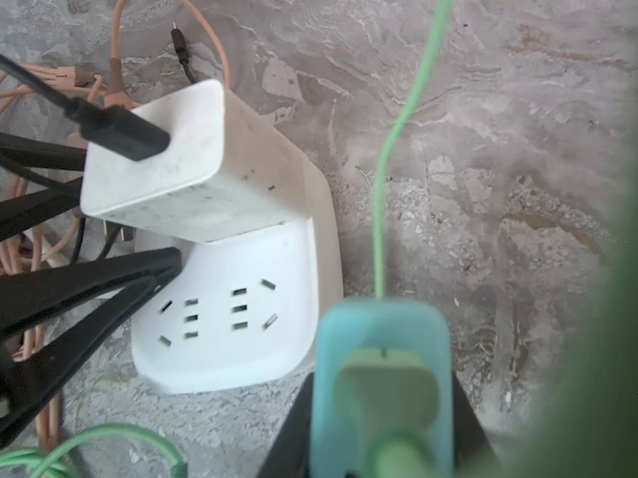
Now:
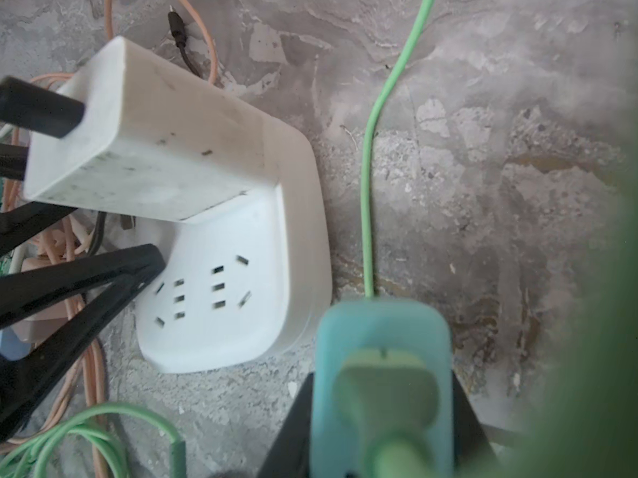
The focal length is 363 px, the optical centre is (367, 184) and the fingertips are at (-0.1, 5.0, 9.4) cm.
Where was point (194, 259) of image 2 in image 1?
[210, 279]
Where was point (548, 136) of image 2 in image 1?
[538, 200]
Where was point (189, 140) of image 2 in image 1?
[261, 176]
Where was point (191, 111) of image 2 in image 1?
[262, 149]
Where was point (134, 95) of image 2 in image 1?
[231, 135]
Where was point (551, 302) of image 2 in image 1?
[537, 333]
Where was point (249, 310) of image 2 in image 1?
[274, 332]
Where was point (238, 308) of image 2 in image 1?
[262, 330]
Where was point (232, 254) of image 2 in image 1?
[256, 278]
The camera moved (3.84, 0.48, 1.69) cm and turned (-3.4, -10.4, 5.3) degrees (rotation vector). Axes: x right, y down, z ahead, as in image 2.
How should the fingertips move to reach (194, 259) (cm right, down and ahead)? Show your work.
Match in image 1: (210, 279)
Lens distortion: small
With the camera's turn undone = (210, 279) rotated by (3.4, 10.4, -5.3) degrees = (292, 262)
Disparity in x = 292 − 194 = 98 px
Pixels from centre = 292 − 367 = -75 px
Depth = (focal length × move right − pixels from centre × move ahead) ÷ disparity = (363 × 3.84 − (-75) × 1.69) ÷ 98 = (1393.92 − (-126.75)) ÷ 98 = 1520.67 ÷ 98 = 15.5 cm
Right of the camera ≈ -7.4 cm
Down from the camera ≈ 3.0 cm
From the fingertips = (right, down, depth) − fingertips = (-7.4, 3.0, 15.5) − (-0.1, 5.0, 9.4) = (-7.3, -2.0, 6.1) cm
Is that point where the fingertips would close? no
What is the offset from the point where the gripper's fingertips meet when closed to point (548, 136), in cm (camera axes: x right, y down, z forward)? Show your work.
Match in image 1: (538, 200)
Lens distortion: small
With the camera's turn undone = (538, 200) rotated by (3.4, 10.4, -5.3) degrees = (627, 158)
Disparity in x = 627 − 548 = 79 px
Pixels from centre = 627 − 367 = 260 px
Depth = (focal length × move right − pixels from centre × move ahead) ÷ disparity = (363 × 3.84 − 260 × 1.69) ÷ 79 = (1393.92 − 439.4) ÷ 79 = 954.52 ÷ 79 = 12.1 cm
Right of the camera = (x − centre x) × depth ÷ focal length = (548 − 367) × 12.1 ÷ 363 = 6.0 cm
Down from the camera = (y − centre y) × depth ÷ focal length = (136 − 184) × 12.1 ÷ 363 = -1.6 cm
From the fingertips = (right, down, depth) − fingertips = (6.0, -1.6, 12.1) − (-0.1, 5.0, 9.4) = (6.1, -6.6, 2.7) cm
Is that point where the fingertips would close? no
